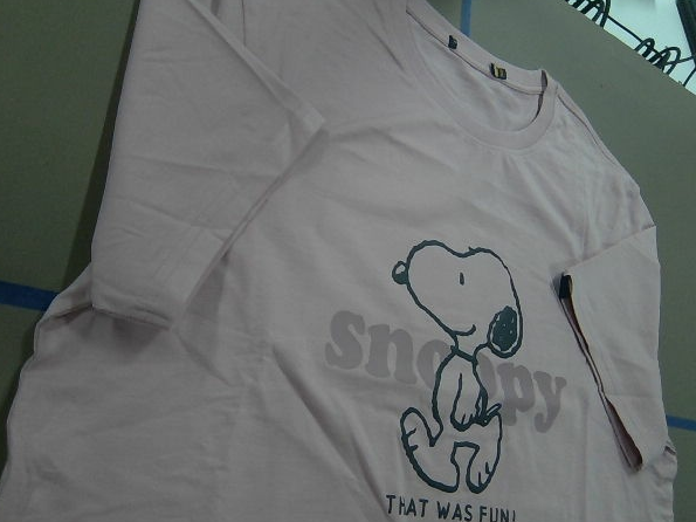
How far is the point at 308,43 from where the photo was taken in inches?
14.40

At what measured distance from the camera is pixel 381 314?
0.35 m

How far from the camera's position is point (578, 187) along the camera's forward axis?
19.35 inches

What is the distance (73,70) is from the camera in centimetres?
27.9

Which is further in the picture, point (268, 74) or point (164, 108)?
point (268, 74)

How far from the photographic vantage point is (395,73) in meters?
0.40

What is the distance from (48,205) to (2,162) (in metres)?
0.03

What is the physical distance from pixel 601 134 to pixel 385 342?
34.5cm

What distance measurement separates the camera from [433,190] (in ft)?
1.29

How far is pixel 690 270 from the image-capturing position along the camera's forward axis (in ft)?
1.86

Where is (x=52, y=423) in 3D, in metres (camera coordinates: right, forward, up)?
(-0.130, 0.236, -0.071)

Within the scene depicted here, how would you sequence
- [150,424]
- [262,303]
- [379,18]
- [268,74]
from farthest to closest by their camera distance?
1. [379,18]
2. [268,74]
3. [262,303]
4. [150,424]

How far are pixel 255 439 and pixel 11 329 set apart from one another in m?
0.13

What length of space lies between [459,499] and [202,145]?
0.875 ft

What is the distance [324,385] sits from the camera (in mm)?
311

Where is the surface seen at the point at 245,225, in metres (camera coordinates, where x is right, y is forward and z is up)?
(-0.058, 0.309, 0.020)

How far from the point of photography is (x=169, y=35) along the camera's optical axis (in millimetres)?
312

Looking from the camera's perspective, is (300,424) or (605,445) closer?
(300,424)

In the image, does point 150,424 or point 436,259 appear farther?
point 436,259

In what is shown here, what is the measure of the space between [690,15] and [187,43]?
0.98m

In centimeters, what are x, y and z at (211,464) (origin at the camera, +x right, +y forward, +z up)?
(-6.8, 26.8, -10.1)

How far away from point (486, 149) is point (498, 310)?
130 mm

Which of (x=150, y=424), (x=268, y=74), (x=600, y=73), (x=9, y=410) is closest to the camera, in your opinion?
(x=9, y=410)
